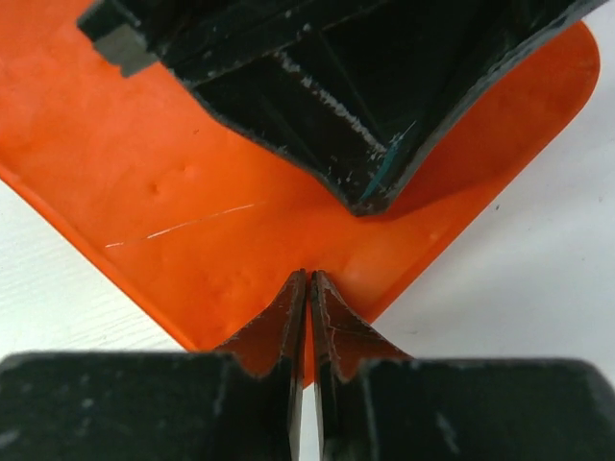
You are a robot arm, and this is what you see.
(1) Estimate the true distance between the spot at pixel (312, 81) and the spot at pixel (79, 270).
[1] 4 inches
[2] 3 inches
[3] 7 inches
Solution: [3]
(2) Find the depth of the spot at pixel (314, 281).
[1] 9 inches
[2] 5 inches
Solution: [2]
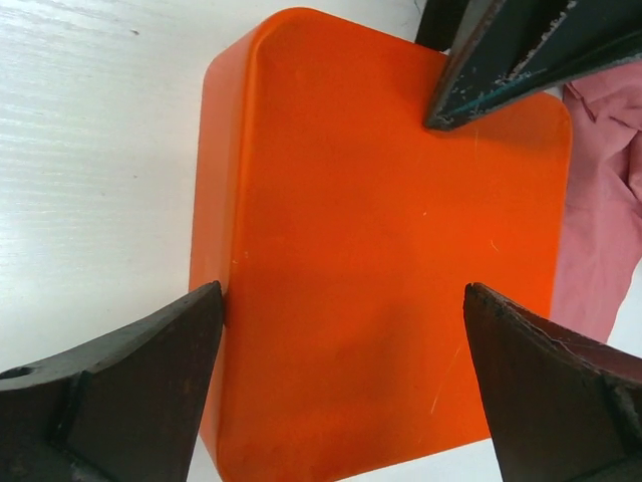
(3) Estimate the true distance between the spot at pixel (274, 69) and the spot at pixel (38, 123).
[1] 7 inches
[2] 4 inches
[3] 2 inches
[4] 13 inches
Solution: [2]
(4) Find the depth of the spot at pixel (31, 81).
[1] 4 inches
[2] 11 inches
[3] 2 inches
[4] 7 inches
Solution: [4]
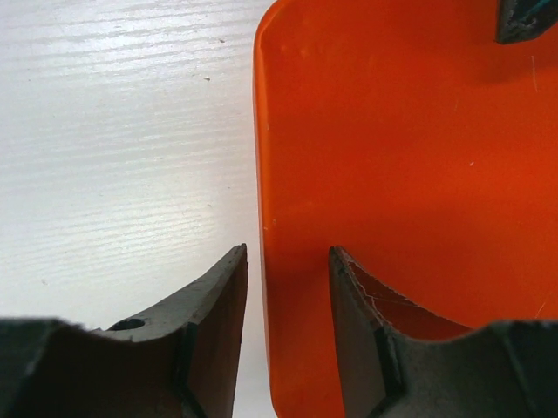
(5) Estimate the true distance between the spot at pixel (166, 203) and the spot at pixel (24, 214).
[1] 3 inches
[2] 2 inches
Solution: [1]
(6) Find the depth of the spot at pixel (503, 304).
[1] 12 inches
[2] 24 inches
[3] 3 inches
[4] 6 inches
Solution: [4]
